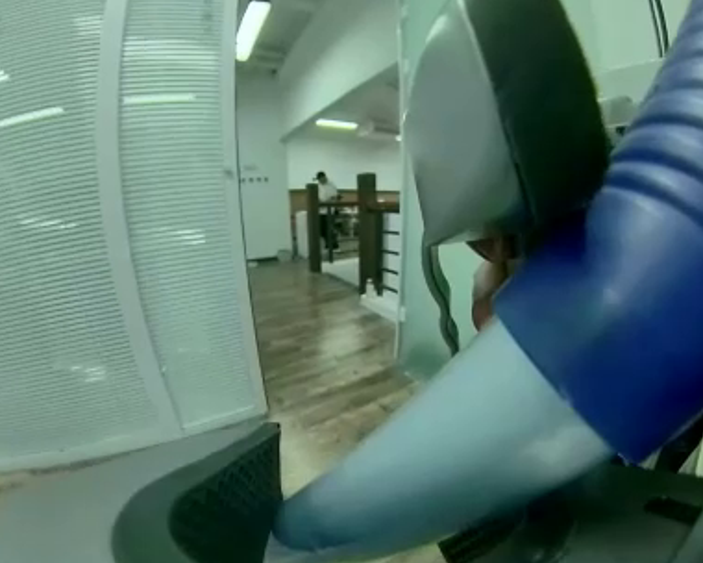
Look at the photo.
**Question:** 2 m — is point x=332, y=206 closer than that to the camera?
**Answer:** nope

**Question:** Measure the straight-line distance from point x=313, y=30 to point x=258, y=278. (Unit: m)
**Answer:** 3.54 m

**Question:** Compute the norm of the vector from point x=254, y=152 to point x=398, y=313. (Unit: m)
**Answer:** 3.95 m

